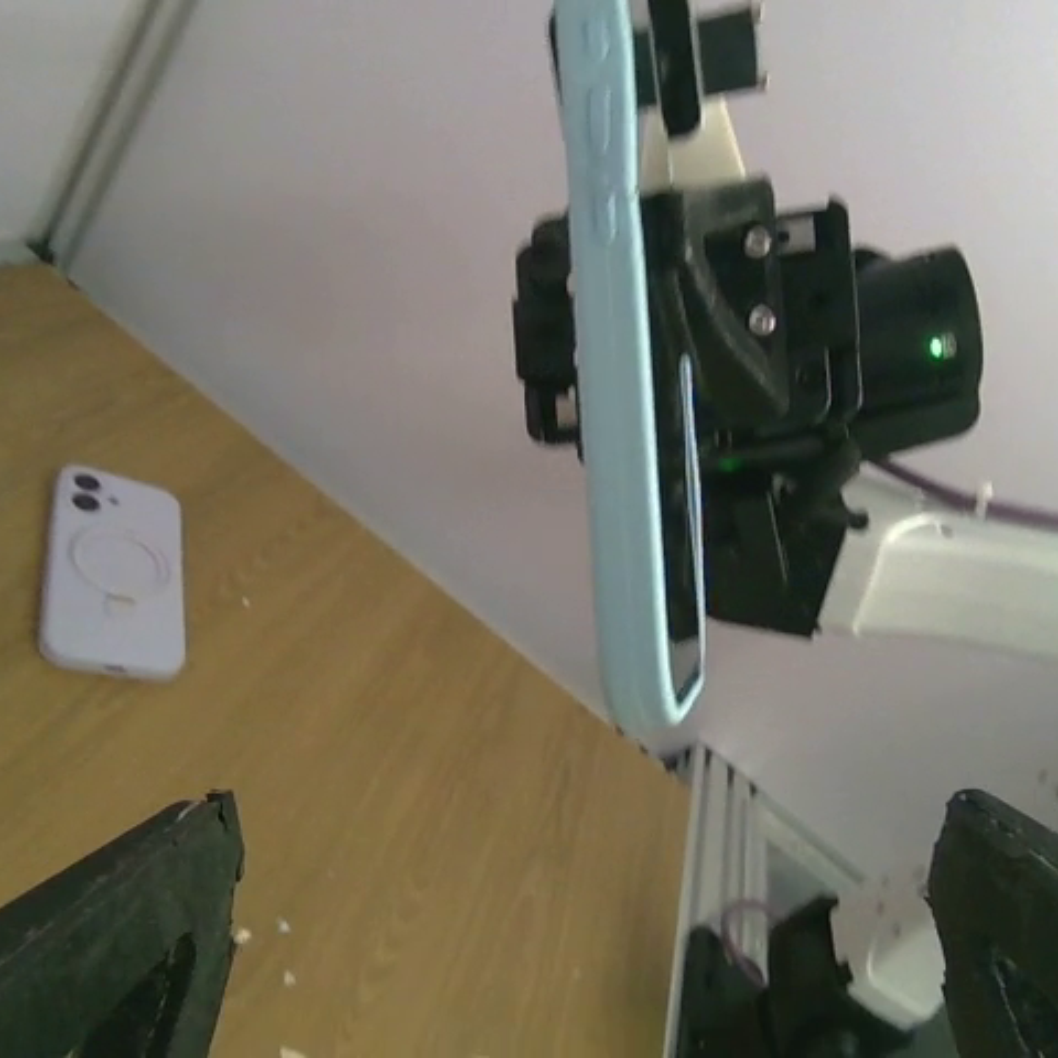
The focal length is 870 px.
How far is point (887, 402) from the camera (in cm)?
31.2
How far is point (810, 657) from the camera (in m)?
0.777
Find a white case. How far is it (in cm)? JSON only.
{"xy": [115, 594], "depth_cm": 50.1}
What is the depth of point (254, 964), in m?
0.423
